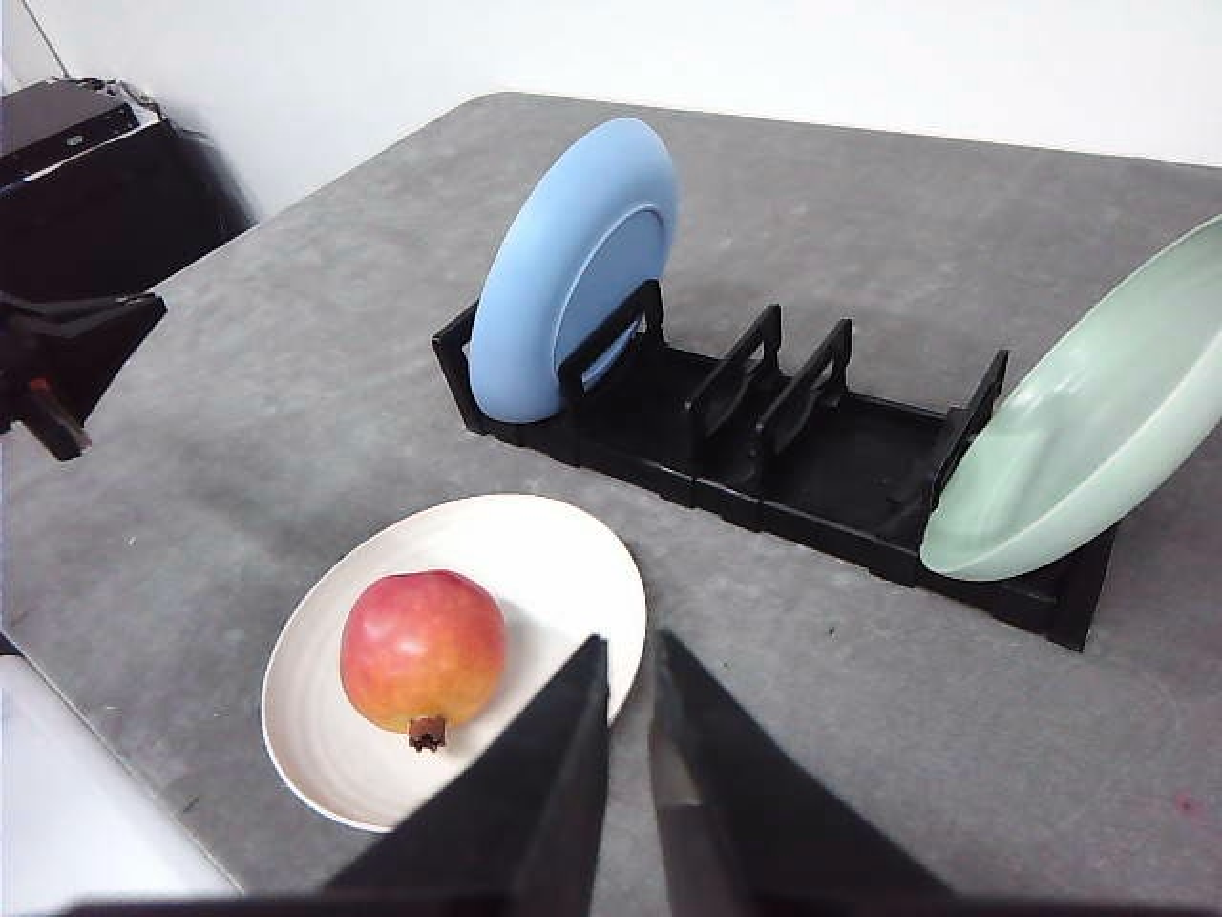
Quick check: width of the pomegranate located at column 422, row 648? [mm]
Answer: 79mm
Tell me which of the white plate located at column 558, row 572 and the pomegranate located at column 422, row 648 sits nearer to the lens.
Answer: The pomegranate
